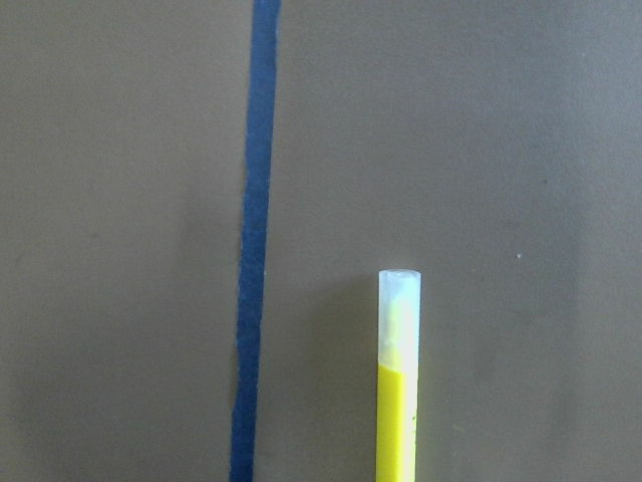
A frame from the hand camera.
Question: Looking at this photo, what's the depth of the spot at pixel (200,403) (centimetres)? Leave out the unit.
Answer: 19.2

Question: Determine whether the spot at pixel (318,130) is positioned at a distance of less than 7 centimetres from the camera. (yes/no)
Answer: No.

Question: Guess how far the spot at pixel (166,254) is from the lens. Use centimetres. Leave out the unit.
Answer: 18.3

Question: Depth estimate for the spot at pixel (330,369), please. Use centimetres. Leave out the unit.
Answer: 18.9

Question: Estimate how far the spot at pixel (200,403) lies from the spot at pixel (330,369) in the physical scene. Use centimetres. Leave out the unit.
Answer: 5.6

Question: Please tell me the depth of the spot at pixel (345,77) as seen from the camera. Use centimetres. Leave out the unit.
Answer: 17.1

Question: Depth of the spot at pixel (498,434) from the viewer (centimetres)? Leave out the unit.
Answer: 19.1

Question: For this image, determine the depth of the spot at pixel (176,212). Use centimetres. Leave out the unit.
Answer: 18.0

